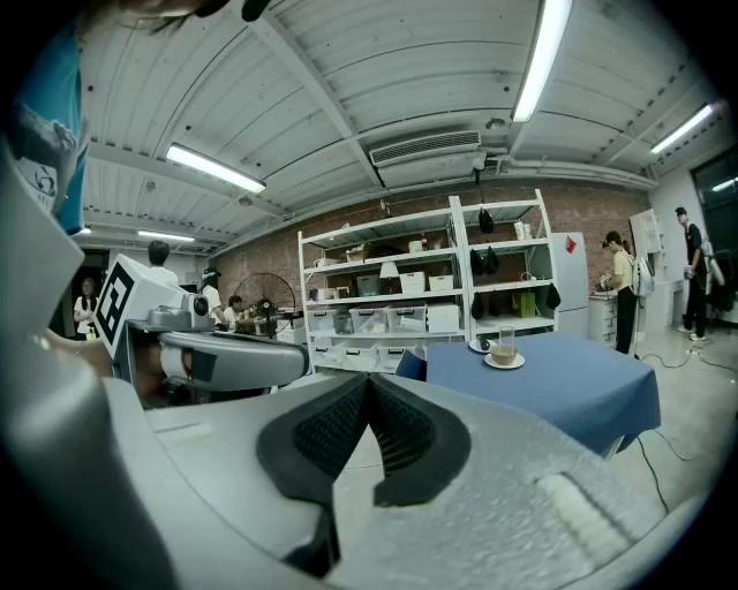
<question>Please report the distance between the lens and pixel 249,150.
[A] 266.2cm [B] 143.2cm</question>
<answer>[B] 143.2cm</answer>
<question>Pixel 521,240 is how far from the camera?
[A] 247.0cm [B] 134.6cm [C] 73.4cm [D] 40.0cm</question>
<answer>[B] 134.6cm</answer>
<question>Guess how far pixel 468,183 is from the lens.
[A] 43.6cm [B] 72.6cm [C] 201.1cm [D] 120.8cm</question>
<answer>[C] 201.1cm</answer>
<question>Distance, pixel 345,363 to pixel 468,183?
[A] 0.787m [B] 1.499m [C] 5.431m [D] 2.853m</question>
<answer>[D] 2.853m</answer>
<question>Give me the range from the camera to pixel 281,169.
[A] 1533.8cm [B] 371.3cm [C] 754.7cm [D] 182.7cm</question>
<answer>[D] 182.7cm</answer>
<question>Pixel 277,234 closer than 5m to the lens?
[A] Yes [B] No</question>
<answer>[A] Yes</answer>
